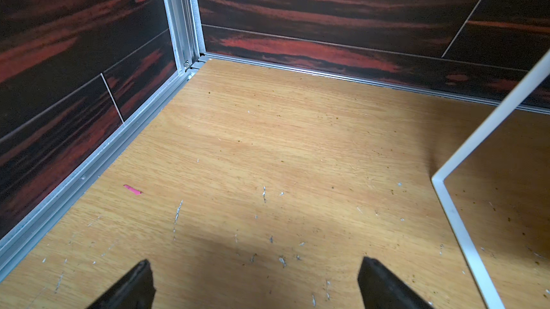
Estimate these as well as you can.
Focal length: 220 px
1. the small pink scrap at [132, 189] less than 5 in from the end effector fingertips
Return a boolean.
false
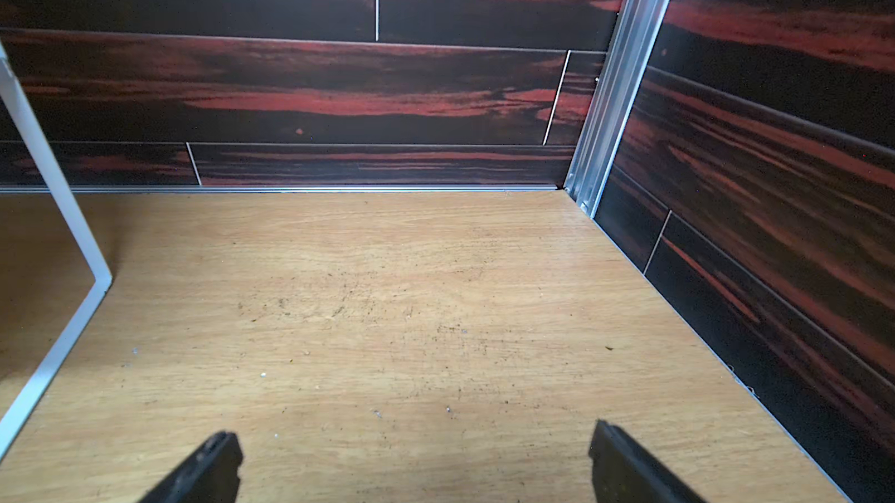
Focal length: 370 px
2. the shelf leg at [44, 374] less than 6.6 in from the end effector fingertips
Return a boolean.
false
